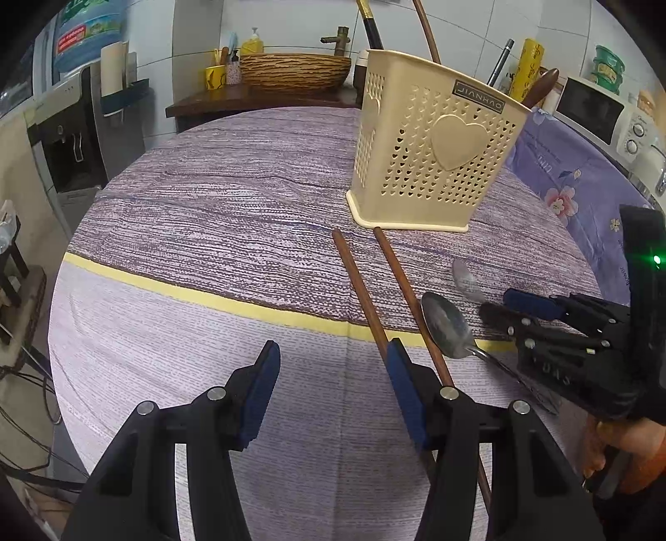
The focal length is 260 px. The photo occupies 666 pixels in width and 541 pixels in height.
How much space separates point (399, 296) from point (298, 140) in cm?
29.1

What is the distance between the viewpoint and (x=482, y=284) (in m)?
0.204

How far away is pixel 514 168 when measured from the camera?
0.728 m

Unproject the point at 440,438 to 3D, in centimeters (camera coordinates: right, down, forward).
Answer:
(3.2, 4.8, 6.2)

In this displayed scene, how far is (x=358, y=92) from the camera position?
0.599m

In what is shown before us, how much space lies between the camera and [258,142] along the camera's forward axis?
1.085 feet

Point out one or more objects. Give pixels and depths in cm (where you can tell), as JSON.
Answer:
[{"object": "water dispenser", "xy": [75, 125]}, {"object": "woven basket", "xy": [291, 71], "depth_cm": 54.4}, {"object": "microwave", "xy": [600, 110]}, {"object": "cream perforated utensil holder", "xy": [429, 158], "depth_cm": 17.7}]

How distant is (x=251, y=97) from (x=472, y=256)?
2.383ft

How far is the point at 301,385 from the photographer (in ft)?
0.436

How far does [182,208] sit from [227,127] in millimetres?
264

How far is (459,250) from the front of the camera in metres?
0.229

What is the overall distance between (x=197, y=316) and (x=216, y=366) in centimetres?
3.8

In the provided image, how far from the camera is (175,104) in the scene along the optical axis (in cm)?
56.4

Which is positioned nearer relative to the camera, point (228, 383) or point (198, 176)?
point (228, 383)

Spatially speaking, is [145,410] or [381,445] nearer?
[145,410]

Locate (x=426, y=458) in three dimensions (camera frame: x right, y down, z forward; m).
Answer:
(0.052, 0.102, 0.111)

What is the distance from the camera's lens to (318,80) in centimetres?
59.5

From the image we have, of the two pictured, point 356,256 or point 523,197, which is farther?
point 523,197
